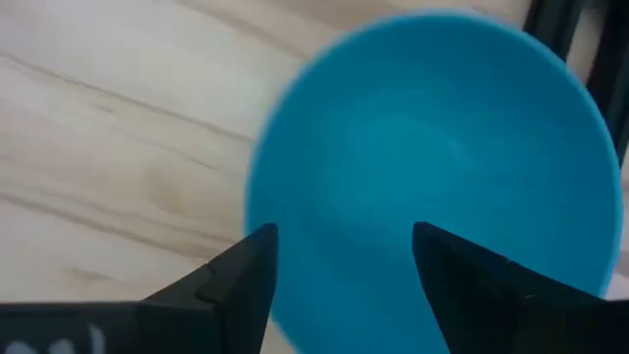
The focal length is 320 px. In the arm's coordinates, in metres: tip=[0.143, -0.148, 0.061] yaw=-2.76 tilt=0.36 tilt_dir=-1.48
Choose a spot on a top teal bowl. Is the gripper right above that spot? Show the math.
Top teal bowl: pixel (435, 128)
Where the gripper would land: (321, 210)
Error right in the image ~ 0.067 m
Error up in the image ~ 0.047 m
Image right, in the arm's axes = (cos(yaw), sin(yaw)) = (cos(-2.76), sin(-2.76)) = (-0.928, -0.372)
Image up, in the arm's axes = (-sin(yaw), cos(yaw)) = (0.372, -0.928)
Move = error right * image right + error up * image up = 0.067 * (-0.928, -0.372) + 0.047 * (0.372, -0.928) = (-0.045, -0.069) m
Target = tip + move = (0.143, -0.148) + (-0.045, -0.069) = (0.098, -0.217) m
Length of the move = sqrt((-0.045)**2 + (-0.069)**2) = 0.082 m
Lined up (within 0.02 m)? 0.082 >= 0.02, so no
